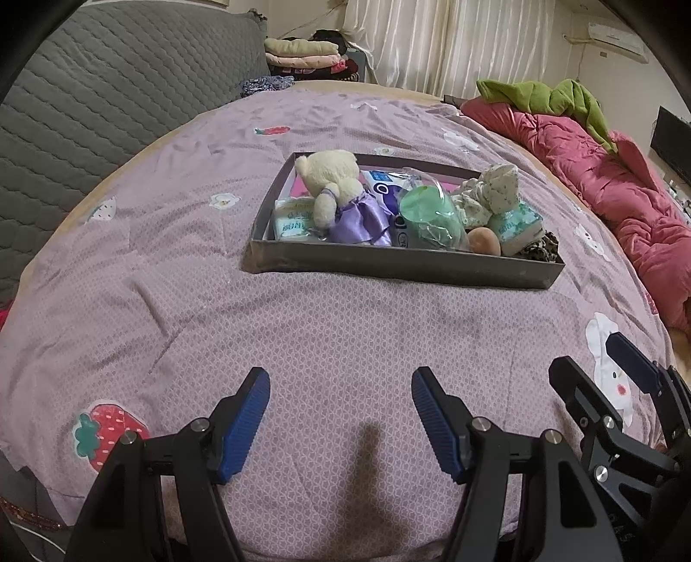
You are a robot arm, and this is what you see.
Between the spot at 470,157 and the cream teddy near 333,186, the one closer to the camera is the cream teddy near 333,186.
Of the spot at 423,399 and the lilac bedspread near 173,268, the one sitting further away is the lilac bedspread near 173,268.
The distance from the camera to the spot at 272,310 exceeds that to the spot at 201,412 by 4.8 cm.
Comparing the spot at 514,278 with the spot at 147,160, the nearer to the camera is the spot at 514,278.
